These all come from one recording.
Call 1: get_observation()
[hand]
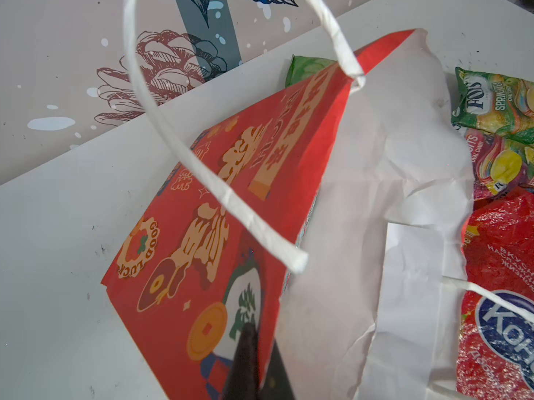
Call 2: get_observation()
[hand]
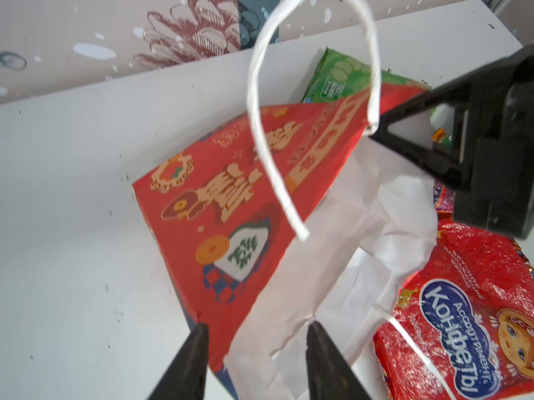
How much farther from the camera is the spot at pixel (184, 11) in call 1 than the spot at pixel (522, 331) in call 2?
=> 3.0 inches
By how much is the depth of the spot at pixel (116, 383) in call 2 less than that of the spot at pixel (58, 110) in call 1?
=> 3.4 inches
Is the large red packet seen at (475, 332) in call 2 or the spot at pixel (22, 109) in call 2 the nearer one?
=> The large red packet seen at (475, 332) in call 2
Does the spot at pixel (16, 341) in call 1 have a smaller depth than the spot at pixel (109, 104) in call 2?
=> Yes
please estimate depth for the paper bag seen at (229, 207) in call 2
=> About 8.3 inches
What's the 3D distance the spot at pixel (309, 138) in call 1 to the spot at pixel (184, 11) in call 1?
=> About 16.9 inches
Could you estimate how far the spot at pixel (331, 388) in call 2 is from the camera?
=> About 2.7 inches
